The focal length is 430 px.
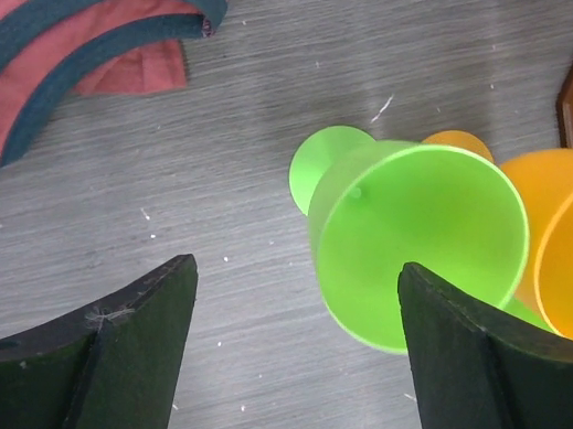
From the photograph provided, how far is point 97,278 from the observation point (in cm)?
32.7

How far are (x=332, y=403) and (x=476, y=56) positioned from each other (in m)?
0.301

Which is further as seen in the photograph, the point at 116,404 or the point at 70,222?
the point at 70,222

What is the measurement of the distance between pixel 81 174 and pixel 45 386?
271 mm

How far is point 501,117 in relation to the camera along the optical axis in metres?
0.316

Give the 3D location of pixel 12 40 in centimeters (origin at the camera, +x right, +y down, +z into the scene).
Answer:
(-14.7, -9.4, 23.7)

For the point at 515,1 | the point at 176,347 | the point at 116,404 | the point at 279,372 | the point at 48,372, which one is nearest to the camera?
the point at 48,372

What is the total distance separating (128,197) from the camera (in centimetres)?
31.2

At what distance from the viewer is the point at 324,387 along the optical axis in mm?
368

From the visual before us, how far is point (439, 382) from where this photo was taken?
104 mm

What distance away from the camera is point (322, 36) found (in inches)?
11.50

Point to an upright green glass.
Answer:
(418, 242)

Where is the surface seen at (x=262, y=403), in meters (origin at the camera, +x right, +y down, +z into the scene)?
(-0.021, 0.161, 0.368)

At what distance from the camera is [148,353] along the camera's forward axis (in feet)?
0.341

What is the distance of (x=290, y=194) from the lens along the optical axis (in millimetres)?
320

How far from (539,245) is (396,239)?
0.241 ft

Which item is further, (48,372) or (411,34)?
(411,34)

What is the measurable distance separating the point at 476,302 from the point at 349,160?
0.097 m
